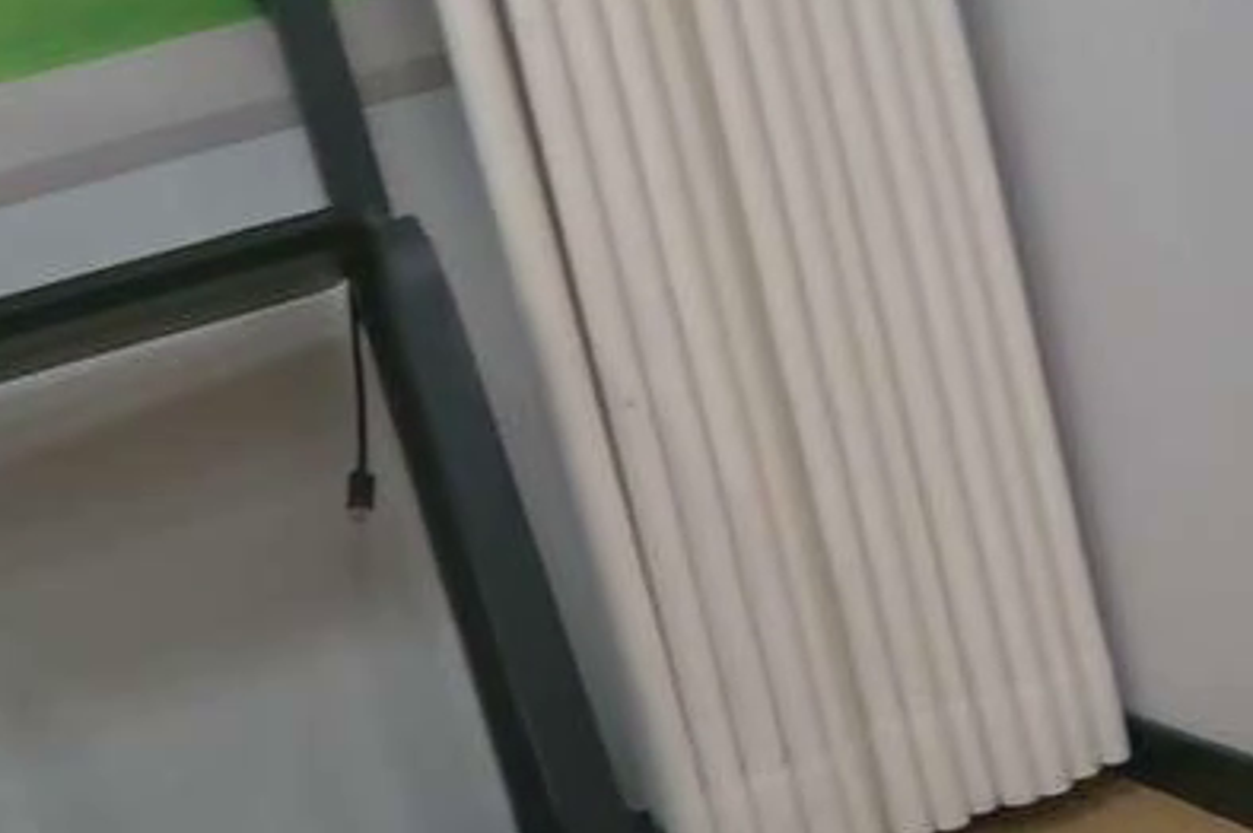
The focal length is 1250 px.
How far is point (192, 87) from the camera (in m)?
0.951
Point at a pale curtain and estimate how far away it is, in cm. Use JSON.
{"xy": [752, 306], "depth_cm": 90.7}
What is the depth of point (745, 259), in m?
0.904
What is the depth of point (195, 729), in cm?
102.4
